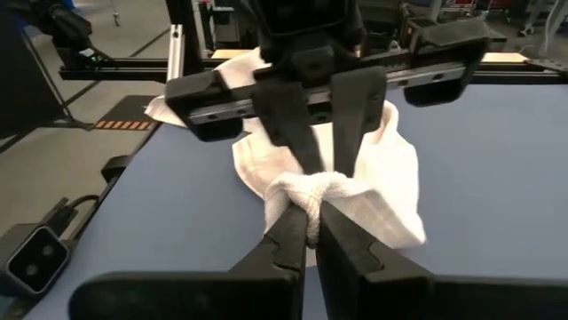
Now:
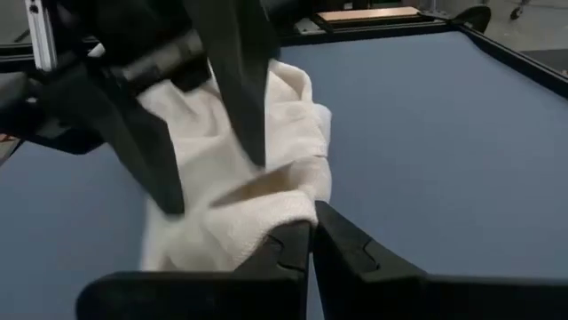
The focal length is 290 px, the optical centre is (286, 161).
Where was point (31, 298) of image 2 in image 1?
[145, 264]
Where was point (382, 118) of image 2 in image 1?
[468, 167]
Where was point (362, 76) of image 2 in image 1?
[452, 120]
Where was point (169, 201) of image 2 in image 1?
moved
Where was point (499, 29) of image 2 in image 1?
out of view
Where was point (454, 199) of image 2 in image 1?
[545, 269]
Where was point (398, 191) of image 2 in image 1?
[478, 246]
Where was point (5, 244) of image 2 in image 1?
[131, 217]
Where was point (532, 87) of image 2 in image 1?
out of view
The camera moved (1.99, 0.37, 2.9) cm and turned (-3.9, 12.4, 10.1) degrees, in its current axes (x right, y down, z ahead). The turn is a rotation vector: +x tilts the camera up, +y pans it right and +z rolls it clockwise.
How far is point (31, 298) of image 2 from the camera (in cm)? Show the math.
Same point in image 1: (145, 264)
Lens distortion: small
With the camera's turn undone = (145, 264) rotated by (3.9, -12.4, -10.1) degrees = (85, 286)
Shift in x = 85 - 31 = 54 px
Pixels from centre = 85 - 286 = -201 px
Depth = (focal length * move right - pixels from centre * move ahead) / shift = (290 * 1.99 - (-201) * 2.9) / 54 = (577.1 - (-582.9)) / 54 = 1160 / 54 = 21.5 cm
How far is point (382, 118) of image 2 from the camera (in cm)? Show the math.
Same point in image 1: (468, 167)
Lens distortion: small
With the camera's turn undone = (468, 167) rotated by (3.9, -12.4, -10.1) degrees = (388, 124)
Shift in x = 388 - 382 = 6 px, too small to triangulate
Depth ≈ 36.8 cm
